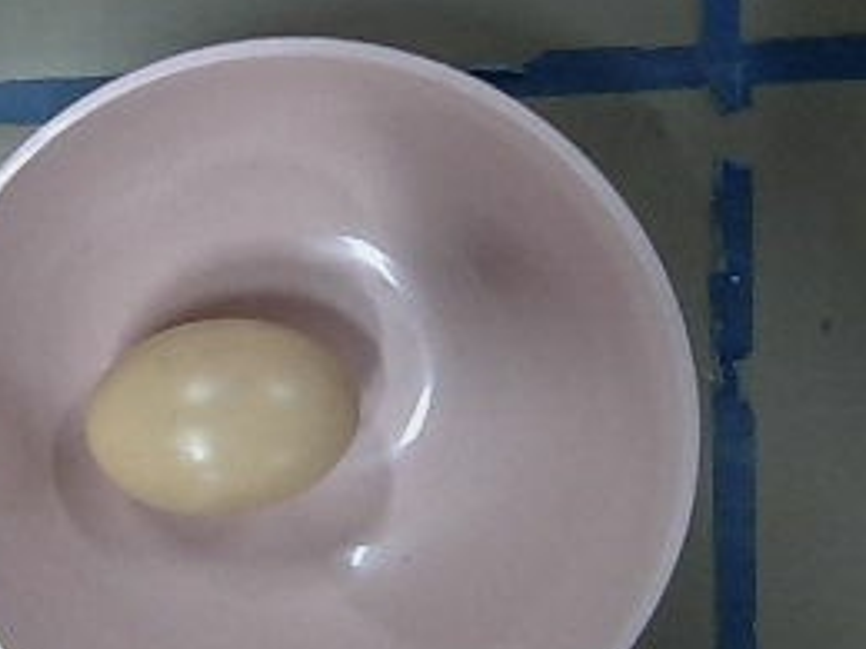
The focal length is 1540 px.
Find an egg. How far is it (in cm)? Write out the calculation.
Pixel: (221, 414)
Edge pixels: (88, 432), (356, 399)
Apparent size = √((356 - 88)² + (432 - 399)²) = 270 px
Real size ≈ 5.7 cm
Distance from the camera = focal length · real size / apparent size = 1540 · 5.7 / 270 = 32.5 cm
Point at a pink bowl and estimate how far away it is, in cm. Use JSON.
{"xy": [361, 640], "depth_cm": 33.4}
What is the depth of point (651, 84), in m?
0.337
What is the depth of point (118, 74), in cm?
34.2
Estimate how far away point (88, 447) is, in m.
0.334
